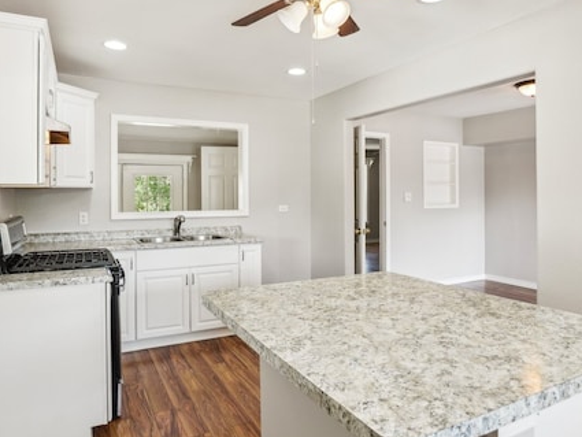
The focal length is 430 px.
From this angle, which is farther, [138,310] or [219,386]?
[138,310]

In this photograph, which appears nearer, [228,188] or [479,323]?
[479,323]

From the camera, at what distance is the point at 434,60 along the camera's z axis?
3.12m

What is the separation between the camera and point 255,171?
4.66m

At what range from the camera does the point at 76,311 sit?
2.27 meters

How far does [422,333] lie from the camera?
1243 millimetres

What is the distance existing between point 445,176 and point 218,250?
11.8 feet

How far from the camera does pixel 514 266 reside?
5865 mm

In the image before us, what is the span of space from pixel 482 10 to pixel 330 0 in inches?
47.3

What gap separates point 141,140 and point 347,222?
258 centimetres

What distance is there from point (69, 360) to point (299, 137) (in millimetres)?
3318

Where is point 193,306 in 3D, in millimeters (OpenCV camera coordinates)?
(-851, 763, 3886)

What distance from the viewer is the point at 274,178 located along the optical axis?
4765 millimetres

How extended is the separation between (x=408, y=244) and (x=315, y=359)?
15.9 ft

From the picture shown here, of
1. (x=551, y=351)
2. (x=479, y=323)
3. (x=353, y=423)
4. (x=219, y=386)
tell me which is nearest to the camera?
(x=353, y=423)

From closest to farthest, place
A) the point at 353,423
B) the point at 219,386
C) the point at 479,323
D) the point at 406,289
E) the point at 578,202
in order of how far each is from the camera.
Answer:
the point at 353,423, the point at 479,323, the point at 406,289, the point at 578,202, the point at 219,386

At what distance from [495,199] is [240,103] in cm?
392

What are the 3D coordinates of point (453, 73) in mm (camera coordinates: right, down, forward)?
(1151, -1026, 2976)

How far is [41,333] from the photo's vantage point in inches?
86.8

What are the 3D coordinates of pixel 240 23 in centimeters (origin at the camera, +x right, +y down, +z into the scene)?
(-25, -97, 210)

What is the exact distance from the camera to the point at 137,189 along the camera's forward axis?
5.03 m

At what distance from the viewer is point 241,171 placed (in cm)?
463
